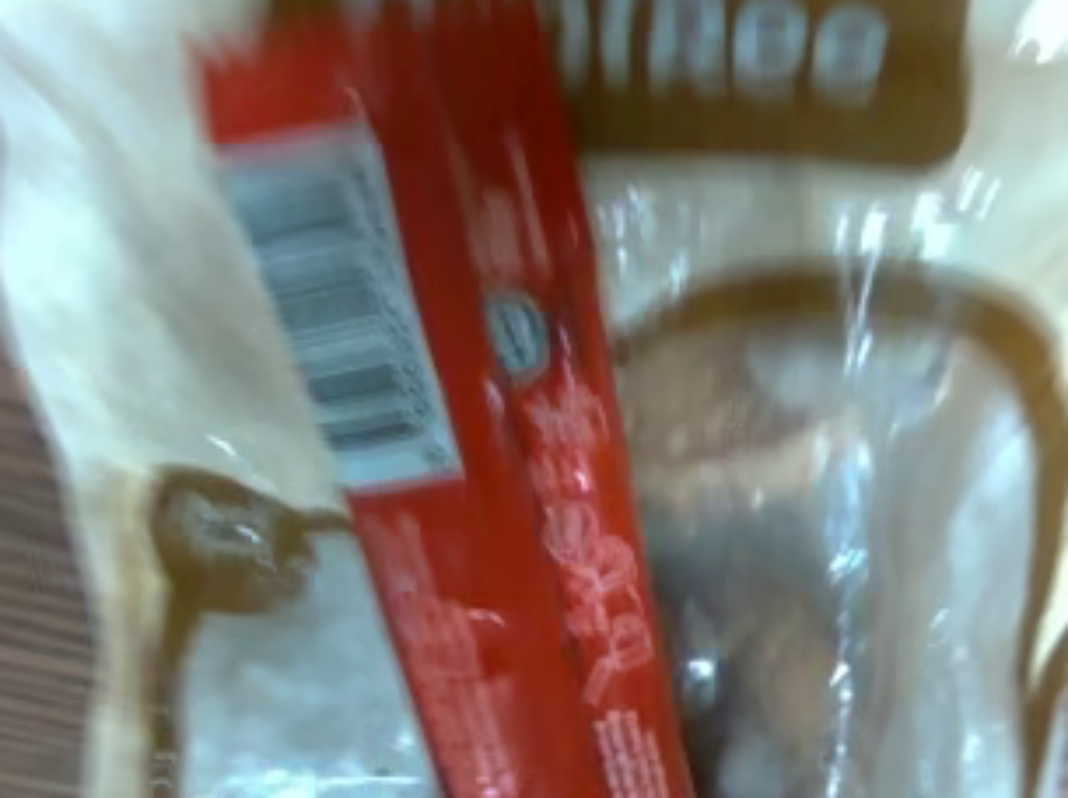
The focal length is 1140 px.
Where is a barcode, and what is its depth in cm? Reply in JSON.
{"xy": [306, 183], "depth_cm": 10.3}
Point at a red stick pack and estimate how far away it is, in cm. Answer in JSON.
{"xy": [386, 127], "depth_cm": 10.2}
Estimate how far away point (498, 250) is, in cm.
10.5
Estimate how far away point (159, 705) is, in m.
0.151
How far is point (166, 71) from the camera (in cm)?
11.2
